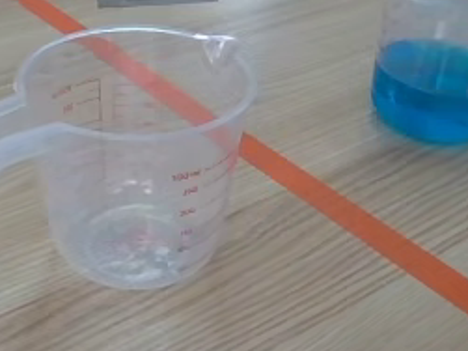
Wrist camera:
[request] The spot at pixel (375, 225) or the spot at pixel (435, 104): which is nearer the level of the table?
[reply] the spot at pixel (375, 225)
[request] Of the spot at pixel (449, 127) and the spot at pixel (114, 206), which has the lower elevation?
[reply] the spot at pixel (449, 127)
